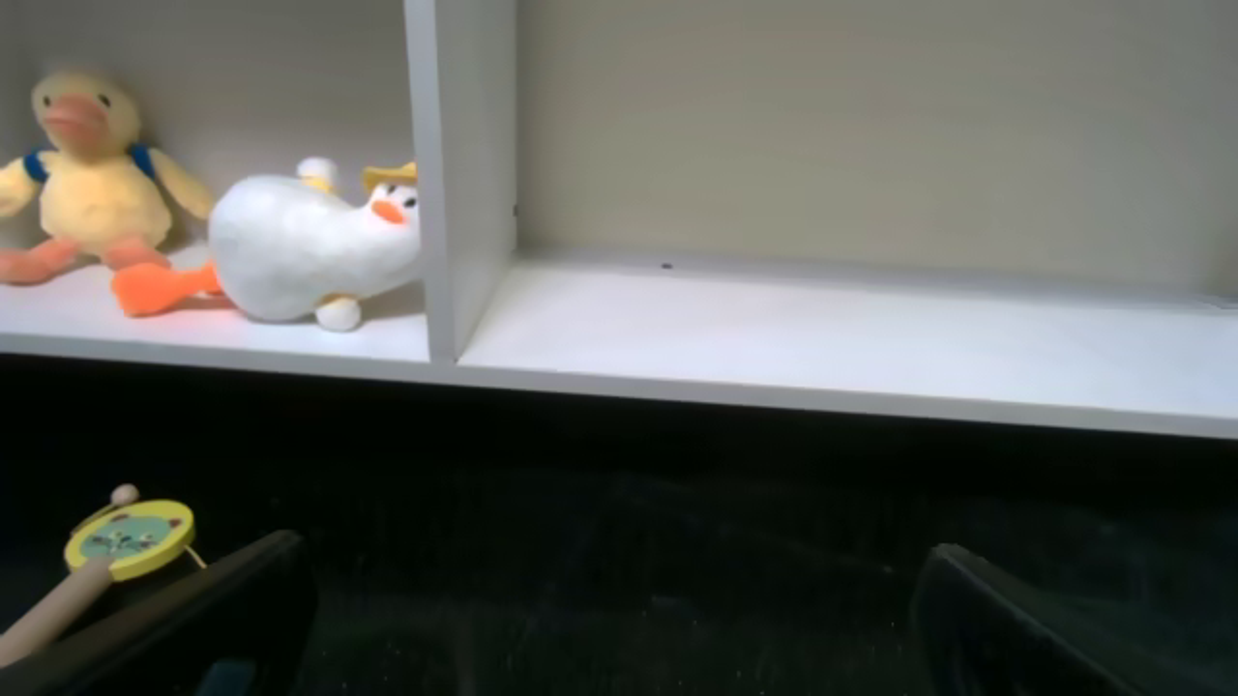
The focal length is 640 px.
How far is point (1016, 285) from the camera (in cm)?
46.3
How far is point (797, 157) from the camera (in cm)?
44.7
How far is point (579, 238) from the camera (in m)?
0.48
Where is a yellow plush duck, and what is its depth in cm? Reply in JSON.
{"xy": [105, 215], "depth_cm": 37.8}
